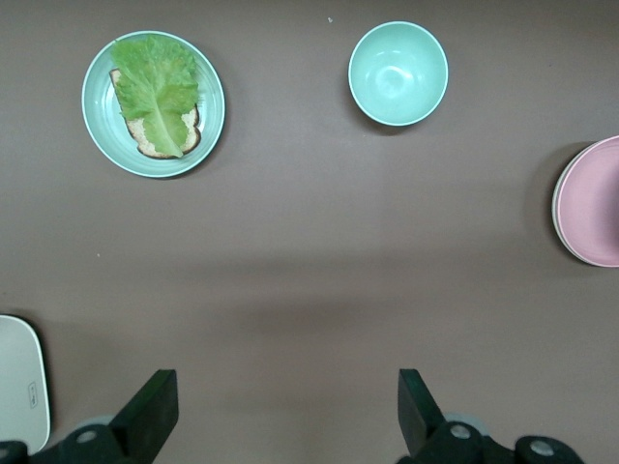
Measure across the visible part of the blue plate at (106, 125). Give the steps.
True size ≈ 20.1 cm
Opposite edges: (82, 104), (224, 104)
Apparent size = 224 - 82 = 142 px
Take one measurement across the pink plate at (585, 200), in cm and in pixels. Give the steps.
True size ≈ 16.9 cm
Opposite edges: (585, 149), (585, 261)
Apparent size = 261 - 149 = 112 px
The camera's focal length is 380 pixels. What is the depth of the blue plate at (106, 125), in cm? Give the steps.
Distance from the camera = focal length × true size / apparent size = 380 × 20.1 / 142 = 53.8 cm
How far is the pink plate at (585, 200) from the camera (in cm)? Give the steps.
Distance from the camera = focal length × true size / apparent size = 380 × 16.9 / 112 = 57.3 cm
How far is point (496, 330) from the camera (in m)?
0.603
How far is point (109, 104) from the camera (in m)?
0.537
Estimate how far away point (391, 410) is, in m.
0.617
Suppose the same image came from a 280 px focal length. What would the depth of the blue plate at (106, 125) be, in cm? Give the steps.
Distance from the camera = focal length × true size / apparent size = 280 × 20.1 / 142 = 39.6 cm
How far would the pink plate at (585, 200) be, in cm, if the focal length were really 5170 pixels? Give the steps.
Distance from the camera = focal length × true size / apparent size = 5170 × 16.9 / 112 = 780.1 cm
